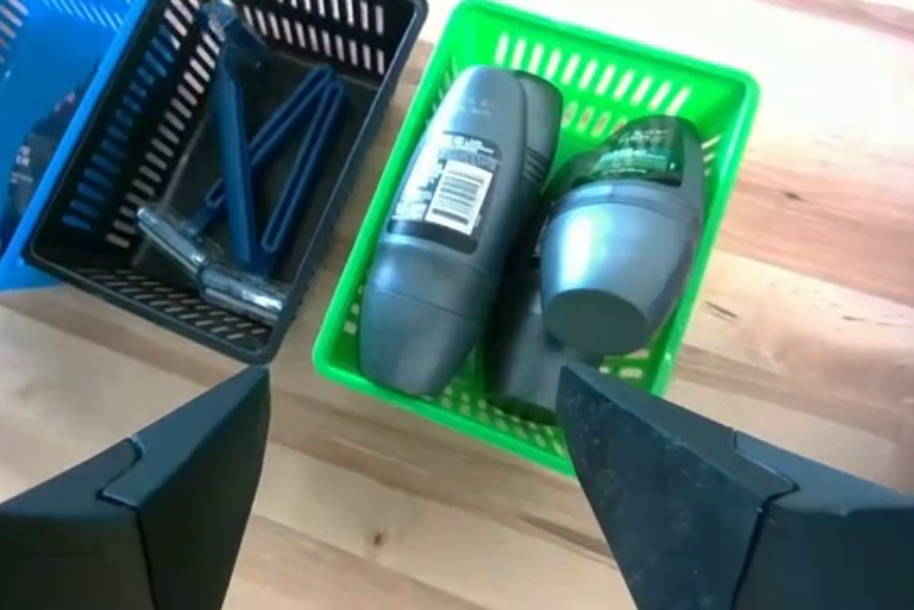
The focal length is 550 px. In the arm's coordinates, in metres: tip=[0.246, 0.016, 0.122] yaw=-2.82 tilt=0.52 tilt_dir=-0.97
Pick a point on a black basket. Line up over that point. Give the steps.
Black basket: at (352, 34)
Spot straight below the gripper: (445, 392)
Offset right in the picture ≈ -0.040 m
Offset up in the picture ≈ 0.156 m
Picture right, in the arm's axes = (cos(yaw), sin(yaw)) = (cos(-2.82), sin(-2.82)) = (-0.949, -0.316)
Picture up, in the arm's axes = (-sin(yaw), cos(yaw)) = (0.316, -0.949)
Move = offset right × picture right + offset up × picture up = -0.040 × (-0.949, -0.316) + 0.156 × (0.316, -0.949) = (0.087, -0.135) m
New position = tip + move = (0.246, 0.016) + (0.087, -0.135) = (0.333, -0.119) m
Distance to move = √(0.087² + (-0.135)²) = 0.161 m
Lined up already (within 0.02 m)? 0.161 ≥ 0.02, so no
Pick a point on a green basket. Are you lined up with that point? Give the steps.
Green basket: at (623, 82)
Spot straight below the gripper: (445, 392)
Offset right in the picture ≈ 0.070 m
Offset up in the picture ≈ 0.120 m
Picture right, in the arm's axes = (cos(yaw), sin(yaw)) = (cos(-2.82), sin(-2.82)) = (-0.949, -0.316)
Picture up, in the arm's axes = (-sin(yaw), cos(yaw)) = (0.316, -0.949)
Move = offset right × picture right + offset up × picture up = 0.070 × (-0.949, -0.316) + 0.120 × (0.316, -0.949) = (-0.029, -0.136) m
New position = tip + move = (0.246, 0.016) + (-0.029, -0.136) = (0.217, -0.120) m
Distance to move = √((-0.029)² + (-0.136)²) = 0.139 m
Lined up (within 0.02 m)? 0.139 ≥ 0.02, so no
